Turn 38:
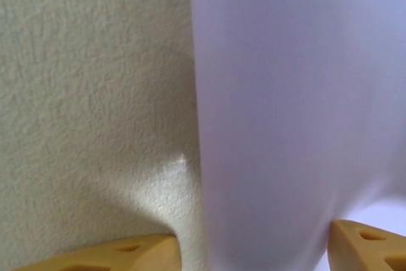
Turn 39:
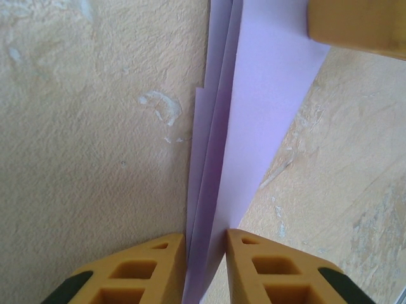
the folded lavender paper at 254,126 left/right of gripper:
Right
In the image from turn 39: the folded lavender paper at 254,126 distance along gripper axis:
22 mm
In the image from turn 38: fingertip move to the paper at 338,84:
Right 19 mm, up 48 mm and back 4 mm
